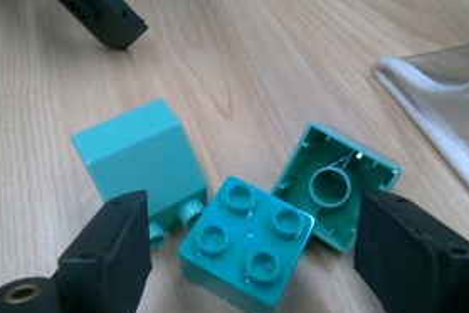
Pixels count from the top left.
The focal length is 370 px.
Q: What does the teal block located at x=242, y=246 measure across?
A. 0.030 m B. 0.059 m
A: A
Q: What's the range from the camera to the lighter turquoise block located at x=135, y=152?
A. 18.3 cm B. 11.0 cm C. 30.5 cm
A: B
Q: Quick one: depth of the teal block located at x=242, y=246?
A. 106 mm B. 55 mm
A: A
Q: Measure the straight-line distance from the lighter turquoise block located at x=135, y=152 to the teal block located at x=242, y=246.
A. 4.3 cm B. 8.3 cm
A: A
